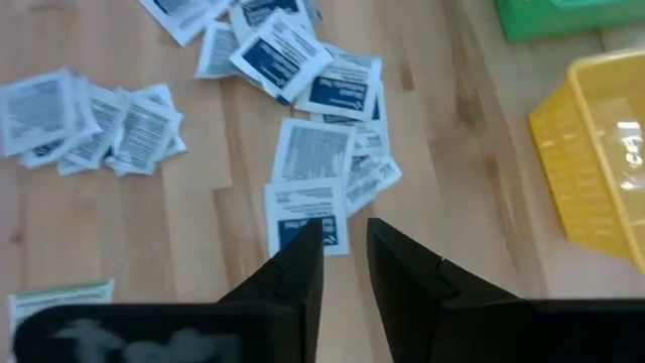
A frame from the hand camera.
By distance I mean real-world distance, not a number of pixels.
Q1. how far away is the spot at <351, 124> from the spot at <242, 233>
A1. 99 millimeters.

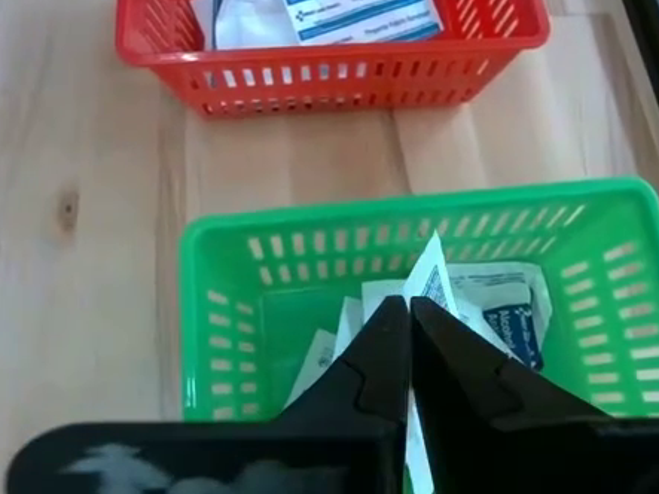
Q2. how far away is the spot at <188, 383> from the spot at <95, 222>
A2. 106 millimeters.

